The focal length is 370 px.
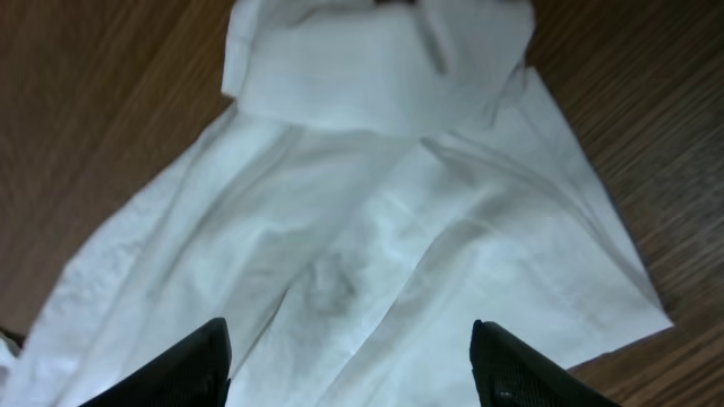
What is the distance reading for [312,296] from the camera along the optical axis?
0.18 meters

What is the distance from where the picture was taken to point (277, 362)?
0.18m

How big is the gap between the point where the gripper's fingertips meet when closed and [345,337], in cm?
7.9

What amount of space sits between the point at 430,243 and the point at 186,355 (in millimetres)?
110

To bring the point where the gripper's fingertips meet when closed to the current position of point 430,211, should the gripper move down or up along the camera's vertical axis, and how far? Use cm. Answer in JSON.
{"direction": "up", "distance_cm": 3.1}

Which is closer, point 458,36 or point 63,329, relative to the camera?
point 458,36

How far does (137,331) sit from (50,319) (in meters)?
0.06

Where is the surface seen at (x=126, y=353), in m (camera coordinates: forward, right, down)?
(0.208, -0.133, 0.087)

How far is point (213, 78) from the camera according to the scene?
0.17 m

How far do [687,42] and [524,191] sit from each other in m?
0.07

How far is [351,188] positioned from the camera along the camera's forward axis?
0.534ft

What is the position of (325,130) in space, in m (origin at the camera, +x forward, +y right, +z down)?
(0.160, -0.015, -0.031)

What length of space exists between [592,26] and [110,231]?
24.4 cm

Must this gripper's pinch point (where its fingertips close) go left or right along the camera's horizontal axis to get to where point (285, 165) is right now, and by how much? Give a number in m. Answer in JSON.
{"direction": "left", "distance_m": 0.033}

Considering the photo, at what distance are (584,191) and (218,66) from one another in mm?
166

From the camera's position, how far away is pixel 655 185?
138 millimetres

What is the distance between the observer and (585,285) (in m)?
0.15

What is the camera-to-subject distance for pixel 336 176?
0.536 feet

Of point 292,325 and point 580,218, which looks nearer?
point 580,218

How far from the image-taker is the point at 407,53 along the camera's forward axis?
13.1 centimetres

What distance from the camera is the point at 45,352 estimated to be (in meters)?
0.22

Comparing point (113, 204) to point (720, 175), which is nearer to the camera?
point (720, 175)

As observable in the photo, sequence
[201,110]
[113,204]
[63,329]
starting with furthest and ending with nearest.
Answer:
[63,329]
[113,204]
[201,110]

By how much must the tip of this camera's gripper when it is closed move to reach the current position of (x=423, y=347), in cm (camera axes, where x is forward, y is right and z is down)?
(6.7, 2.9, 2.9)

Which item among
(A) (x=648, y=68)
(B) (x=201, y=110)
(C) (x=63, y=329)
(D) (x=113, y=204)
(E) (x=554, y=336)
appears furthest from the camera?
(C) (x=63, y=329)

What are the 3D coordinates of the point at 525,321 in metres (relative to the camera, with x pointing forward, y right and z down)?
(0.155, 0.071, 0.051)

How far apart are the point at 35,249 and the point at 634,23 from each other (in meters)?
0.31
